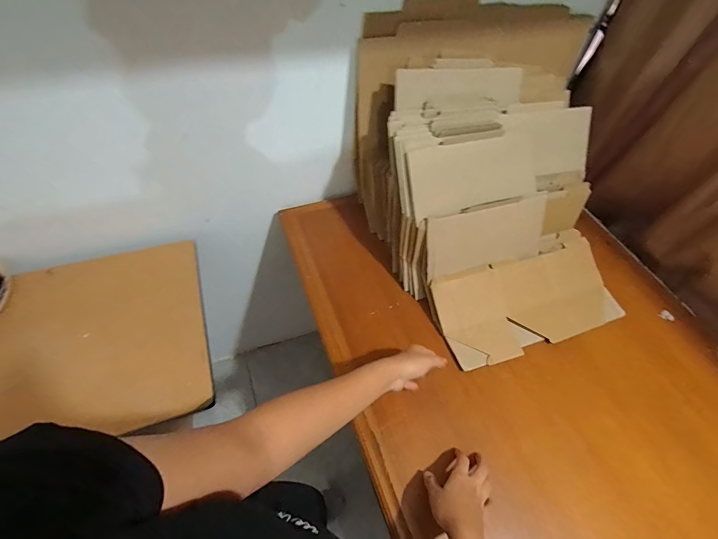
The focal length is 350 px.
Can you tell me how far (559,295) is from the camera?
0.739m

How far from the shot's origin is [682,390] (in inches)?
26.03

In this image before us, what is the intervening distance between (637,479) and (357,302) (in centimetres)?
55.9

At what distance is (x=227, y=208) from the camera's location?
871 millimetres

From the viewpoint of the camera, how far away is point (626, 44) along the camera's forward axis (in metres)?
0.757

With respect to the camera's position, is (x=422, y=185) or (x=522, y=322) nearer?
(x=422, y=185)

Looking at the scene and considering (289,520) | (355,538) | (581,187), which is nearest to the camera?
(289,520)

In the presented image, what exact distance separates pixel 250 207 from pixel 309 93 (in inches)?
12.15

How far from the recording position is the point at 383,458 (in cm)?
56.5

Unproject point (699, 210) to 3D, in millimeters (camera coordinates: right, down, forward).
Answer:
(716, -123, 743)

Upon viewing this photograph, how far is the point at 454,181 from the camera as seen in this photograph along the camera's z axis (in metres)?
0.658

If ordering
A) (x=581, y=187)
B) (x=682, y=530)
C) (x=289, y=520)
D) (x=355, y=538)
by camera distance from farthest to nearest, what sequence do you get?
(x=355, y=538) > (x=581, y=187) > (x=682, y=530) > (x=289, y=520)

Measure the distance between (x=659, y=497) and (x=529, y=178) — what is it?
59.0 centimetres

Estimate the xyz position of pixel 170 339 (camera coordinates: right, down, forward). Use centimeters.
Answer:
(-32.6, 12.2, 61.4)

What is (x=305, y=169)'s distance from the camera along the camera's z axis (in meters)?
0.867

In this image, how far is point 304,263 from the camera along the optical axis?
0.792 meters

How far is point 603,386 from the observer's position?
66.1 centimetres

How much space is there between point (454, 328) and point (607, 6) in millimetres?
834

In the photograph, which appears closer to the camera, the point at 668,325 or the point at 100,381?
the point at 100,381

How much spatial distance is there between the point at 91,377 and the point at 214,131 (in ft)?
1.647

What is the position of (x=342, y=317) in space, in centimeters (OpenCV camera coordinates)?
(-3.4, 9.7, 71.4)

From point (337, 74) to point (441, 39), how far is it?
218 millimetres
